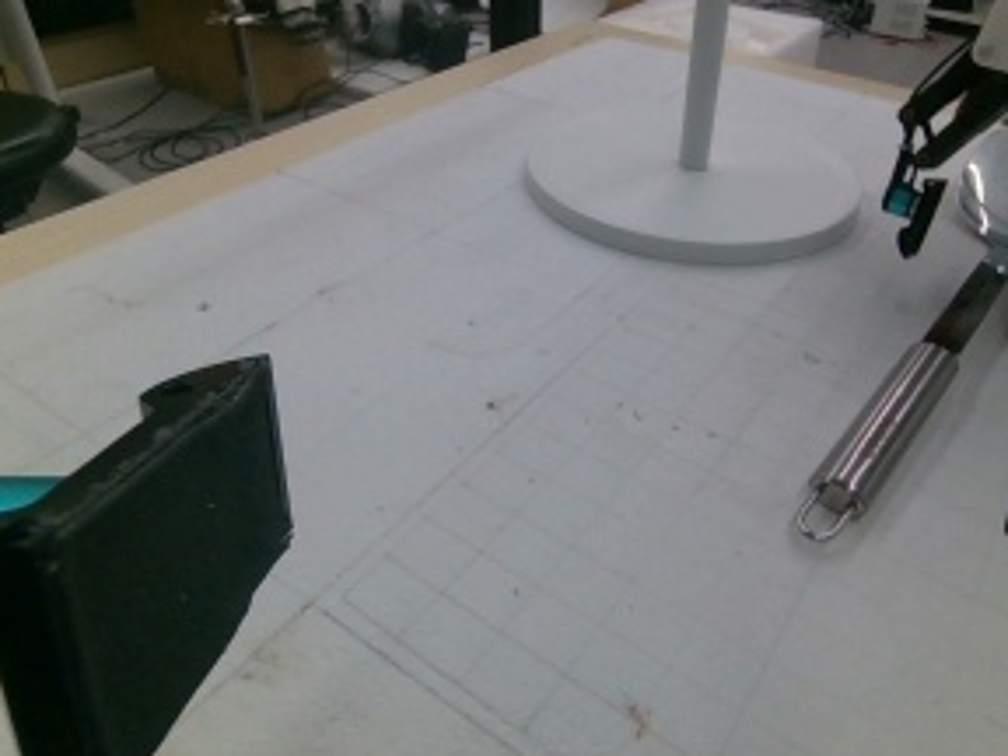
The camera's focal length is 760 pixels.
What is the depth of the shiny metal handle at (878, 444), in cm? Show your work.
True size ≈ 2.1 cm
Edge pixels: (851, 423), (895, 457)
Apparent size = √((895 - 851)² + (457 - 423)²) = 56 px
Distance = focal length · true size / apparent size = 760 · 2.1 / 56 = 28.5 cm
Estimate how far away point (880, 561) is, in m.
0.258
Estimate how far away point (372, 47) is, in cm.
246.8
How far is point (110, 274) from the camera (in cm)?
37.9
